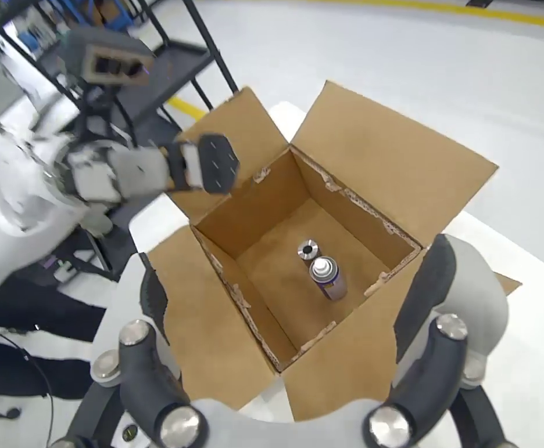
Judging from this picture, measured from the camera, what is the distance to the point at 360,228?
466mm

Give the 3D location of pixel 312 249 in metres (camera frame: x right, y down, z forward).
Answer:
(0.069, 0.052, 0.503)

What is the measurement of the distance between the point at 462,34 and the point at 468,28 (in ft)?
0.250

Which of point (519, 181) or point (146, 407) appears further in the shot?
point (519, 181)

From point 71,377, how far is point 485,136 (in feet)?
6.296

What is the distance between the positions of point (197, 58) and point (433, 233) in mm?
824

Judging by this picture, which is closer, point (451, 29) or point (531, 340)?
point (531, 340)

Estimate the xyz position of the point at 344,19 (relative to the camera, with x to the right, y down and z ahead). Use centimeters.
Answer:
(59.6, -171.8, 223.0)

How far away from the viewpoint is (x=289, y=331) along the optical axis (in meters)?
0.486

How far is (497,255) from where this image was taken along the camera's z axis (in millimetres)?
415

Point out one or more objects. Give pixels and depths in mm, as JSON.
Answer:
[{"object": "box", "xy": [307, 221], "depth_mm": 580}, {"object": "purple spray can", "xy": [326, 276], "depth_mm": 424}, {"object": "short metal cylinder", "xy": [307, 251], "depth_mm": 515}]

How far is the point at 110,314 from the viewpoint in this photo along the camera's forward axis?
0.093 metres

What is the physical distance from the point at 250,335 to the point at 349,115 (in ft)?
1.150

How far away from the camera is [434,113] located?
1.400 m

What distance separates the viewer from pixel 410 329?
8.2 centimetres

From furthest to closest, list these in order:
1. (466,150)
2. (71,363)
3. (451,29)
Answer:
(451,29) → (71,363) → (466,150)

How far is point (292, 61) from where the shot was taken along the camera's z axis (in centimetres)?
216.1

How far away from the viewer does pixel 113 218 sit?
117.8 cm
